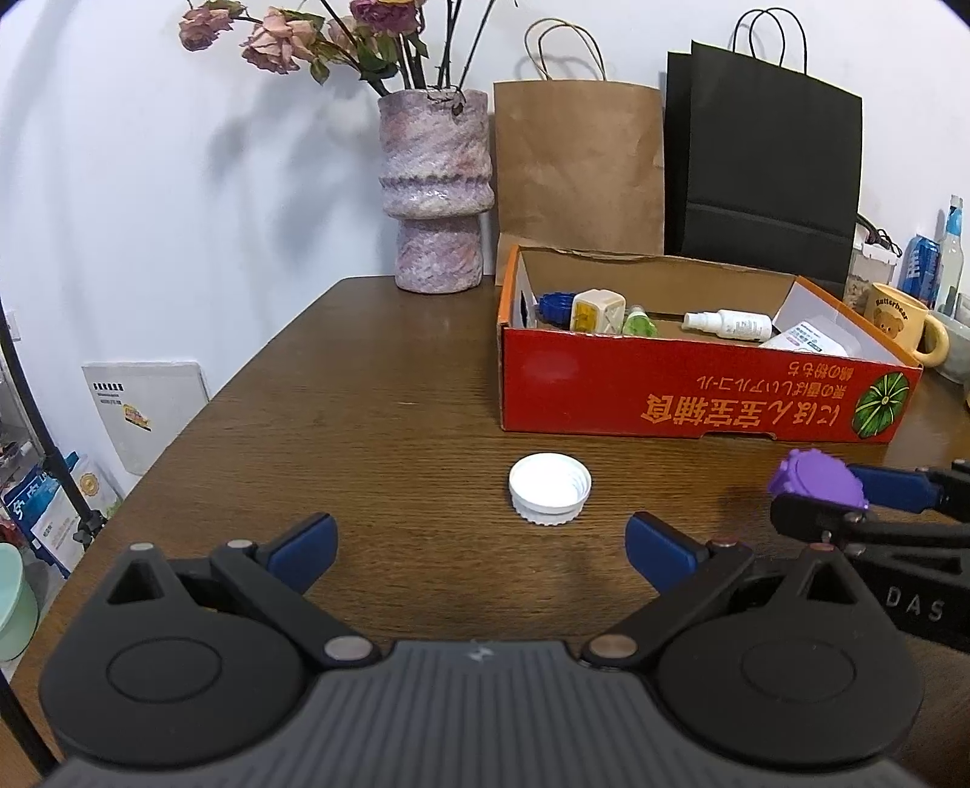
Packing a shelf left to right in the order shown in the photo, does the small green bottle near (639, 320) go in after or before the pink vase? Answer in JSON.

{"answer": "after"}

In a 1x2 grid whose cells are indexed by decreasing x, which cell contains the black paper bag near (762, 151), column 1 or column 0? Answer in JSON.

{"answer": "column 0"}

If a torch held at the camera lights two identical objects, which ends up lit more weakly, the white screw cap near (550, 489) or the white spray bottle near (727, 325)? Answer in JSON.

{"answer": "the white spray bottle"}

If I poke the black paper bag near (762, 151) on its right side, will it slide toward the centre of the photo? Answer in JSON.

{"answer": "yes"}

